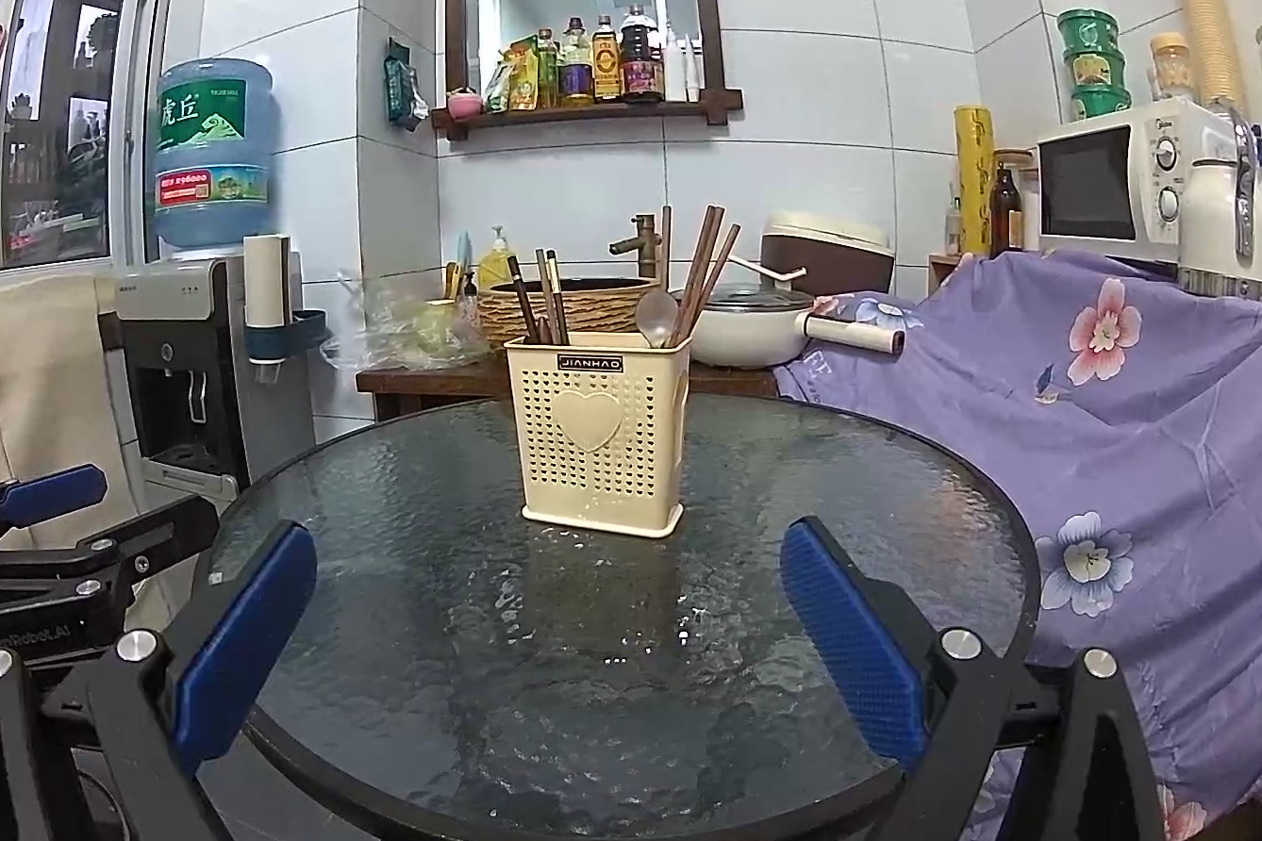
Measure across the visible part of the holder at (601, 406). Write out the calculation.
Physical span ≈ 13.5 cm
Edge pixels: (517, 429), (682, 437)
Span in pixels = √((682 − 517)² + (437 − 429)²) = 165 px
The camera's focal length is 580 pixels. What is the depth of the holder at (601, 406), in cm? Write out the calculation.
Distance = focal length × physical span / span in pixels = 580 × 13.5 / 165 = 47.5 cm
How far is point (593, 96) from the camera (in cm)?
127.3
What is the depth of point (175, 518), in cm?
15.0
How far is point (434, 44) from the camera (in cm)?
139.6
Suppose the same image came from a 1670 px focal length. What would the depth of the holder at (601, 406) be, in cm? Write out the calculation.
Distance = focal length × physical span / span in pixels = 1670 × 13.5 / 165 = 136.6 cm
